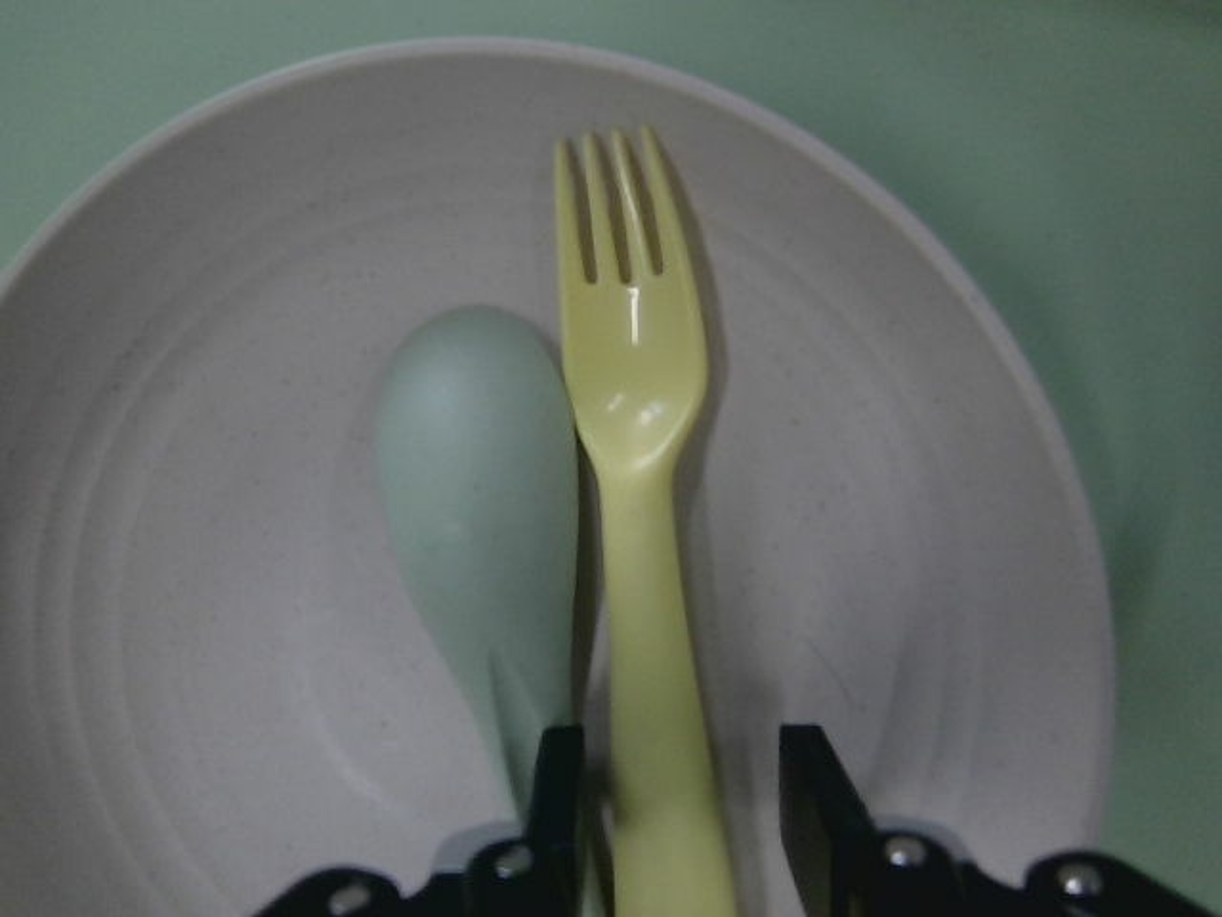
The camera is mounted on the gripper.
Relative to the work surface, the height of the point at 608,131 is 0.016 m.
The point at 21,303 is 0.026 m above the work surface.
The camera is 0.161 m above the work surface.
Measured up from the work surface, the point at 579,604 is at 0.000 m.
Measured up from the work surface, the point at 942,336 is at 0.022 m.
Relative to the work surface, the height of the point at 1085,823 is 0.028 m.
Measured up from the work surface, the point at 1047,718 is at 0.023 m.
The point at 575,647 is 0.000 m above the work surface.
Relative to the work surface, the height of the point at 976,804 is 0.016 m.
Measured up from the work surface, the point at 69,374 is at 0.017 m.
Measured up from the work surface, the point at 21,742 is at 0.017 m.
